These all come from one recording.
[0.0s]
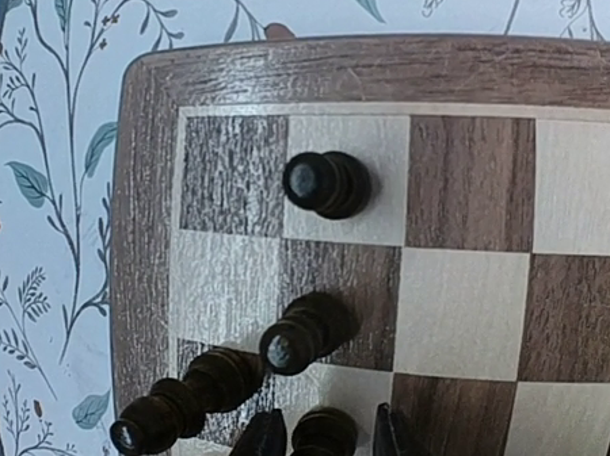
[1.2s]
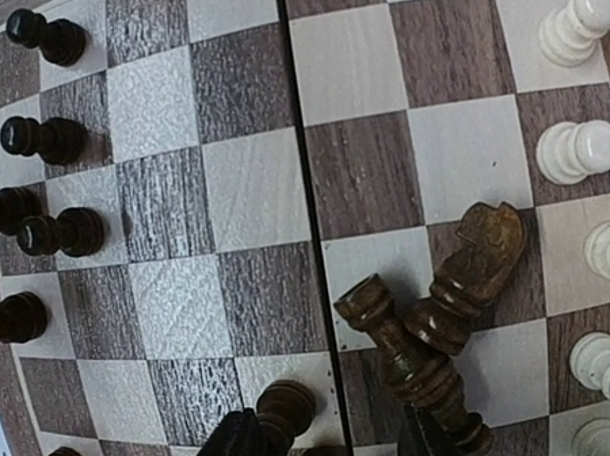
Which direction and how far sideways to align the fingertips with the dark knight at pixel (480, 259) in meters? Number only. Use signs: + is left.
-0.036

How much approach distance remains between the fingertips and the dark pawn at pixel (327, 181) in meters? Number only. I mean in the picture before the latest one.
0.014

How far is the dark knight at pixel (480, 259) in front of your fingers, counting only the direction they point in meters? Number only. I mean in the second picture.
0.023

